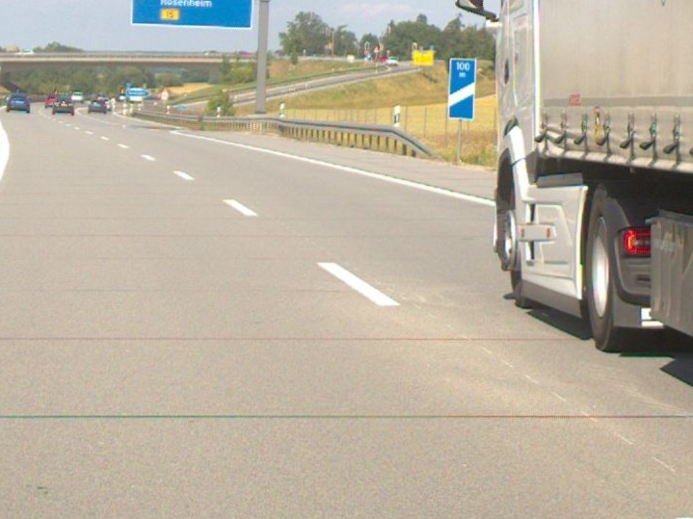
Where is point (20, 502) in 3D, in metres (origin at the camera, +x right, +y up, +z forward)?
(-1.22, -0.90, 12.32)

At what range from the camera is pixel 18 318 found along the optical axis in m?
22.0

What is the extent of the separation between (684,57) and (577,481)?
16.0 ft

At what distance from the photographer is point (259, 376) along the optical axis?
57.8ft

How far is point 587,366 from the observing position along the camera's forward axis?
18519 mm

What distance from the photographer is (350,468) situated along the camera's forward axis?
13.5 meters

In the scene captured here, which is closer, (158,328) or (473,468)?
(473,468)

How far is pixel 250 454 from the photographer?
13.9 metres

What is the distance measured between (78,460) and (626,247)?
6564 mm

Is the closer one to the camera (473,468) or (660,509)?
(660,509)

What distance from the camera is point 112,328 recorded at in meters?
21.0

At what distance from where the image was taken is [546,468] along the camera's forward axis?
13.5 m

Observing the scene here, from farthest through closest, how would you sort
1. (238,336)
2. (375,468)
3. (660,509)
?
(238,336) → (375,468) → (660,509)

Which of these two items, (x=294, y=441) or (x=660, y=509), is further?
(x=294, y=441)

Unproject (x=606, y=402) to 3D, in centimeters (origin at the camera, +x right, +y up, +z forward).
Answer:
(128, -70, 1646)

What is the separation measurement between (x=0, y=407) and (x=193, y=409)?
92 centimetres

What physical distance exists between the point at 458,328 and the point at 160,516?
9564mm

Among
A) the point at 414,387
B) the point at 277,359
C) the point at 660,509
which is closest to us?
the point at 660,509

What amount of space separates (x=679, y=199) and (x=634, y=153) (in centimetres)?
132

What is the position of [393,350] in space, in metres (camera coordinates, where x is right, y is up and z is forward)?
(0.28, -0.53, 19.33)

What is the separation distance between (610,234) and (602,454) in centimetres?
596

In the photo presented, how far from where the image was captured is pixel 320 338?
2019cm

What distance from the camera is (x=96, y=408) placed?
15808 millimetres
